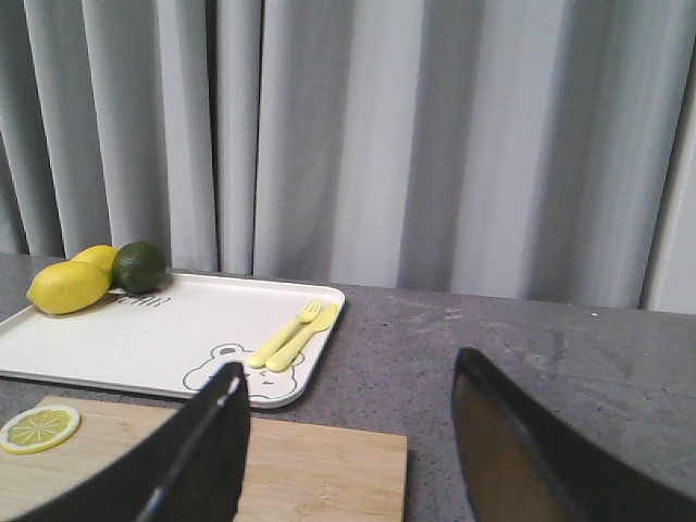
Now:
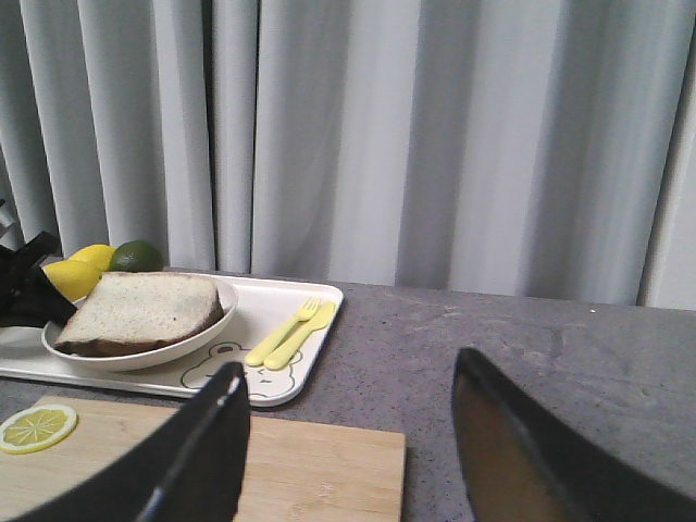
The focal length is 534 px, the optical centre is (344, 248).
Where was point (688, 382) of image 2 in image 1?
[690, 386]
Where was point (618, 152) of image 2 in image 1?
[620, 157]
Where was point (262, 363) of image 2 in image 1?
[264, 365]
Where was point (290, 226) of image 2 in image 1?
[292, 228]
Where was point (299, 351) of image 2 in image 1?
[301, 353]
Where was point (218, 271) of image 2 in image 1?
[220, 272]
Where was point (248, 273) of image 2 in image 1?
[250, 275]
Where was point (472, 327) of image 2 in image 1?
[474, 330]
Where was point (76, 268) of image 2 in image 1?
[78, 268]
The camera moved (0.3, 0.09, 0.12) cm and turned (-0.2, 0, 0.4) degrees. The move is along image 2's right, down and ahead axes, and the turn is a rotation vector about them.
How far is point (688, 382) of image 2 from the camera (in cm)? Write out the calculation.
Match in image 1: (690, 386)
Lens distortion: small
Corrected for the turn = (690, 386) rotated by (0.2, 0, -0.4) degrees = (691, 382)
Shift in x = 691 − 688 = 3 px, too small to triangulate
Depth ≈ 55.0 cm
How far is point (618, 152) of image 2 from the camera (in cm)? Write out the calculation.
Match in image 1: (620, 157)
Lens distortion: small
Corrected for the turn = (620, 157) rotated by (0.2, 0, -0.4) degrees = (620, 153)
Shift in x = 620 − 618 = 2 px, too small to triangulate
Depth ≈ 68.9 cm
